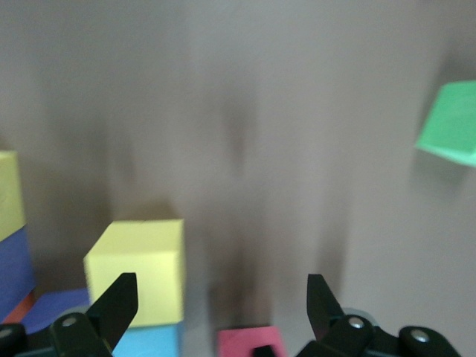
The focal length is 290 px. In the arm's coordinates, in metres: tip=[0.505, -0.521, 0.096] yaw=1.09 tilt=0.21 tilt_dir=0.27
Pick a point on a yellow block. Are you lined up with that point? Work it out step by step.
Yellow block: pixel (12, 216)
Spot straight below the gripper: (212, 223)
Gap right in the image ≈ -0.156 m
Gap up in the image ≈ 0.023 m
Image right, in the arm's axes = (cos(yaw), sin(yaw)) = (cos(1.09), sin(1.09)) = (0.462, 0.887)
Image up, in the arm's axes = (-sin(yaw), cos(yaw)) = (-0.887, 0.462)
Move = gap right * image right + gap up * image up = -0.156 * (0.462, 0.887) + 0.023 * (-0.887, 0.462) = (-0.092, -0.128) m
New position = tip + move = (0.505, -0.521) + (-0.092, -0.128) = (0.413, -0.649) m
Length of the move = sqrt((-0.092)^2 + (-0.128)^2) = 0.158 m
Lined up (within 0.02 m)? 0.158 >= 0.02, so no
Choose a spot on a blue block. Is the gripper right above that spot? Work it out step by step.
Blue block: pixel (17, 278)
Spot straight below the gripper: (212, 223)
Gap right in the image ≈ -0.160 m
Gap up in the image ≈ -0.028 m
Image right, in the arm's axes = (cos(yaw), sin(yaw)) = (cos(1.09), sin(1.09)) = (0.462, 0.887)
Image up, in the arm's axes = (-sin(yaw), cos(yaw)) = (-0.887, 0.462)
Move = gap right * image right + gap up * image up = -0.160 * (0.462, 0.887) + (-0.028) * (-0.887, 0.462) = (-0.049, -0.155) m
New position = tip + move = (0.505, -0.521) + (-0.049, -0.155) = (0.456, -0.676) m
Length of the move = sqrt((-0.049)^2 + (-0.155)^2) = 0.163 m
Lined up (within 0.02 m)? 0.163 >= 0.02, so no
